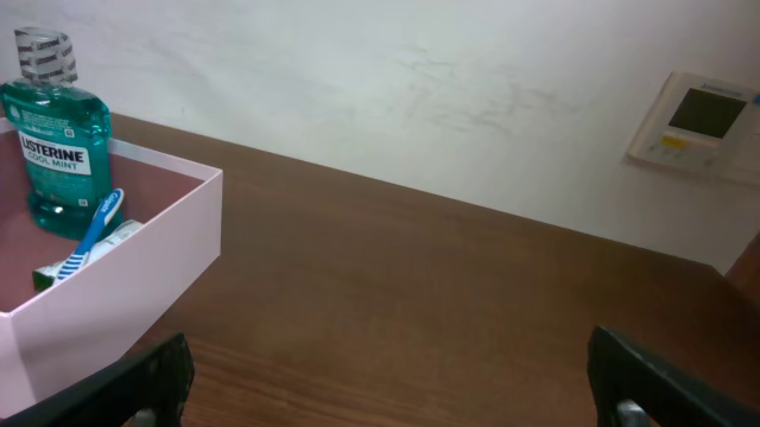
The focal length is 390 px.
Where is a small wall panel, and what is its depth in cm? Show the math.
Pixel: (701, 119)
Endpoints: (647, 114), (748, 137)
Size in pixels = sqrt((748 - 647)**2 + (137 - 114)**2) = 104 px
Real size ~ 14.2 cm
Distance from the camera = focal length * real size / size in pixels = 390 * 14.2 / 104 = 53.2 cm
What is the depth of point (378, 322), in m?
0.35
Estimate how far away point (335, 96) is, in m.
0.58
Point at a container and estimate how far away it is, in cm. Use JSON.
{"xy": [131, 261], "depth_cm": 24.6}
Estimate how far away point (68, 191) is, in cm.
32.5
